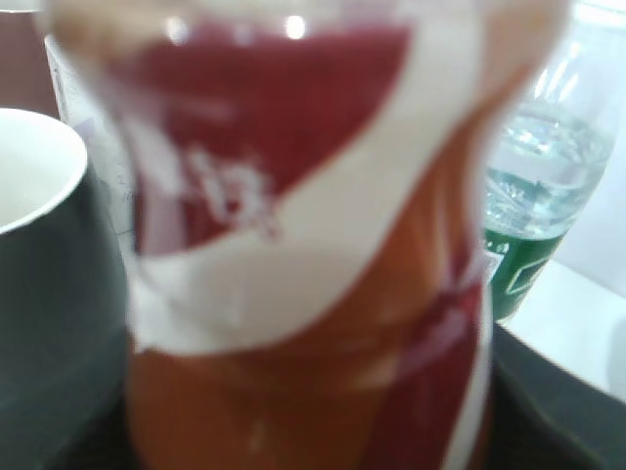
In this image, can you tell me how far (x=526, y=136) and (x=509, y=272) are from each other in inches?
2.09

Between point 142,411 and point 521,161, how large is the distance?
14.8cm

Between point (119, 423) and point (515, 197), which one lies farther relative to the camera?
point (515, 197)

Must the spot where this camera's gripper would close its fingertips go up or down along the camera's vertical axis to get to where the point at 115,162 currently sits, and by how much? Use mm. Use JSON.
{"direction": "up", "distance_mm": 53}

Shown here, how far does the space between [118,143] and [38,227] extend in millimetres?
93

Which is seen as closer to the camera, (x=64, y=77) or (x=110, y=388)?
(x=110, y=388)

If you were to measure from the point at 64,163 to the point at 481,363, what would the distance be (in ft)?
0.56

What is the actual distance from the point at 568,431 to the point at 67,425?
0.07m

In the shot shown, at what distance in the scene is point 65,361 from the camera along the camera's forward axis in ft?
0.61

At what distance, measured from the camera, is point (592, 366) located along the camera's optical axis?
234mm

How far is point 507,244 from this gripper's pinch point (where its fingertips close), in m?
0.10

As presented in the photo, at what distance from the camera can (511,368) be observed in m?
0.08

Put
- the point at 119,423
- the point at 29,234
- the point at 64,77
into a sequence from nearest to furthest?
the point at 119,423, the point at 29,234, the point at 64,77

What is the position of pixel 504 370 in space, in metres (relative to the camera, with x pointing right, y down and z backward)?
(0.031, 0.025, -0.078)

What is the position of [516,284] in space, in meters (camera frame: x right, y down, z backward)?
(0.082, 0.027, -0.195)

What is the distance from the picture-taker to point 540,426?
62 millimetres

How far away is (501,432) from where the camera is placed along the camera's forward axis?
68 millimetres

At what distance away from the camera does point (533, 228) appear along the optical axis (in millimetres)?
180

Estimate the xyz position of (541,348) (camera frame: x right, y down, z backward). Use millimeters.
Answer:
(111, 65, -238)

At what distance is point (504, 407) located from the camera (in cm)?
6.8

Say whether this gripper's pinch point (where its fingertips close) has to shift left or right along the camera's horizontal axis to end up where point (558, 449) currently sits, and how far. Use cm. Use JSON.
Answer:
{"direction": "right", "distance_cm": 3.0}

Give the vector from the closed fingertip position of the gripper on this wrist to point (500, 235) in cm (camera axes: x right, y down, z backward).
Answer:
(7.2, -1.8, -6.3)

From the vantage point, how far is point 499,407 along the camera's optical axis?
0.07m

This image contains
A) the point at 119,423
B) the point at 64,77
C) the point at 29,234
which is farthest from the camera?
the point at 64,77

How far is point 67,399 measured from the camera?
0.236 feet

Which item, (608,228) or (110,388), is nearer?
(110,388)
